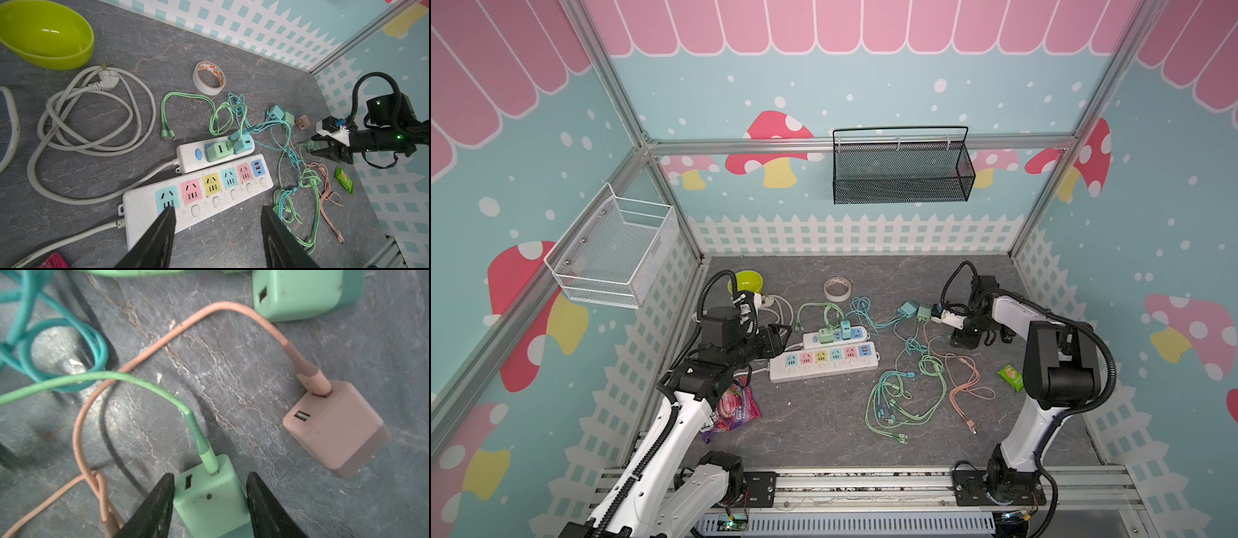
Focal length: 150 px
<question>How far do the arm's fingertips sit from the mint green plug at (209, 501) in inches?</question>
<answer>About 0.6 inches</answer>
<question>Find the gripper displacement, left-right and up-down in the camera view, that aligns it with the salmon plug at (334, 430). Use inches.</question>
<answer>2.8 inches right, then 1.3 inches up</answer>
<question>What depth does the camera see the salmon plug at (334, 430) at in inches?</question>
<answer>About 3.5 inches</answer>
